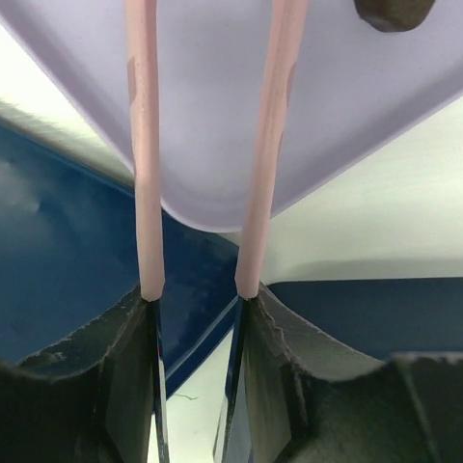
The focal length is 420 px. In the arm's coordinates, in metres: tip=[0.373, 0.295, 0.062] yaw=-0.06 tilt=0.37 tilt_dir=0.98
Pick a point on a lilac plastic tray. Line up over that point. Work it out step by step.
Lilac plastic tray: at (374, 79)
Going straight down, the gripper lands at: (182, 226)
Gap right in the image ≈ 0.082 m
Gap up in the image ≈ 0.056 m
Image right, in the arm's axes = (cos(yaw), sin(yaw)) = (cos(-0.06), sin(-0.06)) = (0.998, -0.060)
Image up, in the arm's axes = (-sin(yaw), cos(yaw)) = (0.060, 0.998)
Move = gap right × image right + gap up × image up = 0.082 × (0.998, -0.060) + 0.056 × (0.060, 0.998) = (0.085, 0.051) m
New position = tip + move = (0.373, 0.295) + (0.085, 0.051) = (0.458, 0.346) m
Length of the move = √(0.085² + 0.051²) = 0.099 m
Lined up to begin with (within 0.02 m)? 0.099 ≥ 0.02, so no
